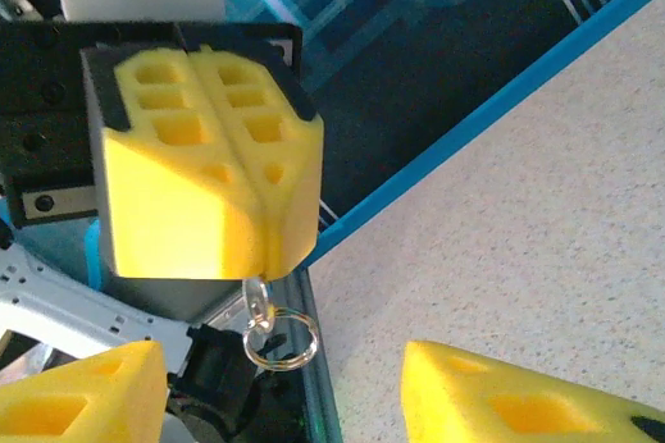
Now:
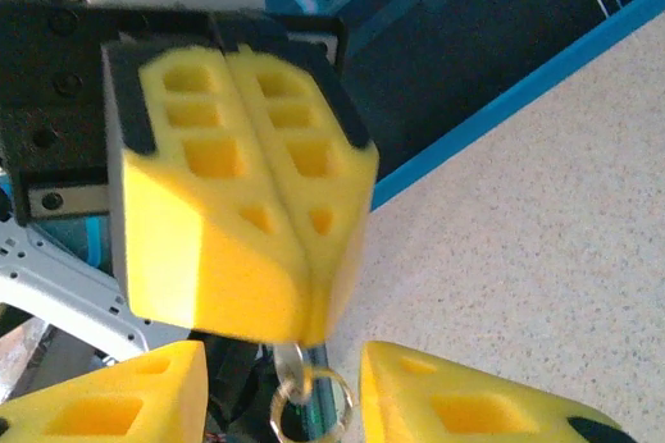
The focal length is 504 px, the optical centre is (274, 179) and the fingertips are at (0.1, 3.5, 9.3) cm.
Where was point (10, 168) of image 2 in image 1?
[4, 173]
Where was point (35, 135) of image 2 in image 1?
[25, 140]
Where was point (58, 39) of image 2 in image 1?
[42, 52]
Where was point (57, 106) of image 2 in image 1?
[43, 113]
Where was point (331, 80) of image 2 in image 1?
[283, 70]
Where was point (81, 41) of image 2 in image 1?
[62, 53]
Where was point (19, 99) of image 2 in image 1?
[10, 108]
